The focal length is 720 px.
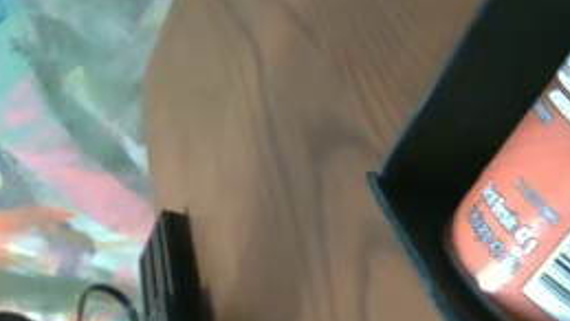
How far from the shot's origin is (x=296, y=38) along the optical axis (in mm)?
486

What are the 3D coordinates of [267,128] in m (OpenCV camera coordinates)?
(-0.012, -0.021, 0.493)

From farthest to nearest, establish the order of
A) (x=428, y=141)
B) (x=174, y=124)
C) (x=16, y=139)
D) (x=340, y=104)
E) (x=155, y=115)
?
(x=16, y=139) > (x=155, y=115) > (x=174, y=124) > (x=340, y=104) > (x=428, y=141)

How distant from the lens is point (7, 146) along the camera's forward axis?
980mm

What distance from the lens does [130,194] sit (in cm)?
106.2

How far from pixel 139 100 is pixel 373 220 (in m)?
0.688

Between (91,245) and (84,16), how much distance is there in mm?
377

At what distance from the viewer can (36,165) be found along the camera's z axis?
3.301 feet

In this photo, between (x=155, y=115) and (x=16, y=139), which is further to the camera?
(x=16, y=139)

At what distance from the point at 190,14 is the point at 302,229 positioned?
17.04 inches

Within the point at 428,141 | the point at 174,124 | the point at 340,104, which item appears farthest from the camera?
the point at 174,124

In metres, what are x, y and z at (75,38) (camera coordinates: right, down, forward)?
(-0.266, -0.154, 0.912)

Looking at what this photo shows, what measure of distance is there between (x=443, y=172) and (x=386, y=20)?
0.204 meters

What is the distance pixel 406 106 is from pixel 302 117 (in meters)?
0.112

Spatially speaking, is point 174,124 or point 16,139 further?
point 16,139

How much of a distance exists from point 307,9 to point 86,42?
1.680 feet

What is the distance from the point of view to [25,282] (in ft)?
3.678

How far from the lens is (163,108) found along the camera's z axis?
76.9 centimetres

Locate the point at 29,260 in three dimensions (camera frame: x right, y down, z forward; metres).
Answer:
(-0.400, 0.157, 1.099)

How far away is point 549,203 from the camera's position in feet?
0.494

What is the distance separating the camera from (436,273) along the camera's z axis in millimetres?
166

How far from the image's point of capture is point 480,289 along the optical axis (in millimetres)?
160

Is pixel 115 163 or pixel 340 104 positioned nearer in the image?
pixel 340 104
